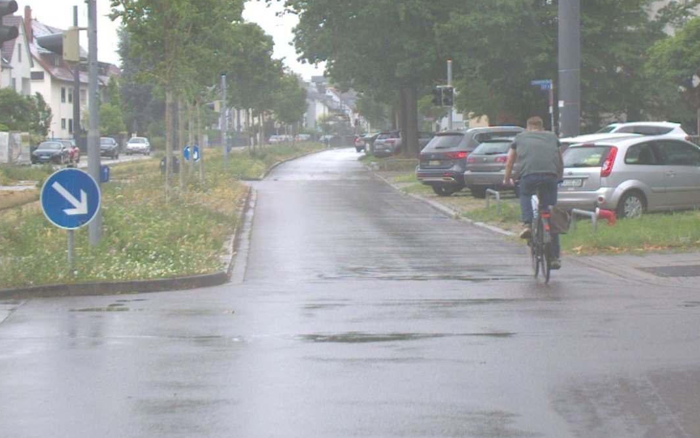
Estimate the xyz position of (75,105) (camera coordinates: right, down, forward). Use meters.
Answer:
(-2.76, -1.13, 22.44)

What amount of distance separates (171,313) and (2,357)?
174 centimetres

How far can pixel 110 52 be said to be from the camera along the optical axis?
2676 cm

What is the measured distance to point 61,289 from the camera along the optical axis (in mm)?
21283

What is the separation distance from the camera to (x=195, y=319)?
877 inches

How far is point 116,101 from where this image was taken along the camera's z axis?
88.1ft

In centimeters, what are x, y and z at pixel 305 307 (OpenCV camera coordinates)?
(-44, 86, 2196)

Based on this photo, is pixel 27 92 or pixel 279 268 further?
pixel 279 268

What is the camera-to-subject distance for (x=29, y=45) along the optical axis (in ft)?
72.6

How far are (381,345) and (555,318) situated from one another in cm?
282

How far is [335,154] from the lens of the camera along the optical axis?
22.1 m

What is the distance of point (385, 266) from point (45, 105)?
149 inches

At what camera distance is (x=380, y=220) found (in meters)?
22.4

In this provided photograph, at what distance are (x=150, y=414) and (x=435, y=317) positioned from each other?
431 centimetres

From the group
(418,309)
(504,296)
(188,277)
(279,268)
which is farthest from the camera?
(279,268)

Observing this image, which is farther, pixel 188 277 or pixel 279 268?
pixel 279 268

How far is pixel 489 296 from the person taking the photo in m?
21.2

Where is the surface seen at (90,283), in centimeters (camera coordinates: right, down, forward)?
(-251, 61, 2162)

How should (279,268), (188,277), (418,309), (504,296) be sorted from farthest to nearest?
(279,268)
(188,277)
(504,296)
(418,309)

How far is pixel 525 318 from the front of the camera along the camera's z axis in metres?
18.5

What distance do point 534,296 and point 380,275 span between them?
3.62m

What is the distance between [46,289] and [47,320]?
1556 mm

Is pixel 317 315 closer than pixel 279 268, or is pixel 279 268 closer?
pixel 317 315
